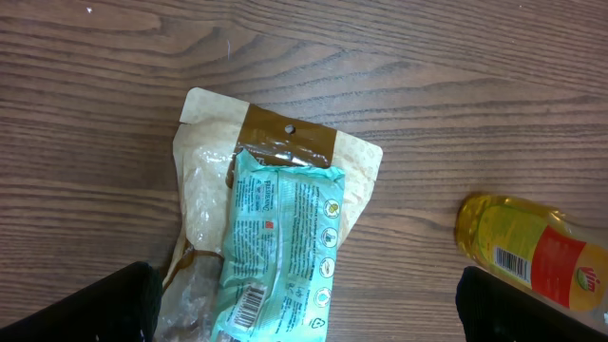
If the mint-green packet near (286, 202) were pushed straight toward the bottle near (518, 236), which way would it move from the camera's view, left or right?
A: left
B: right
B
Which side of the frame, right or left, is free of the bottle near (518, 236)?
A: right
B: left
B
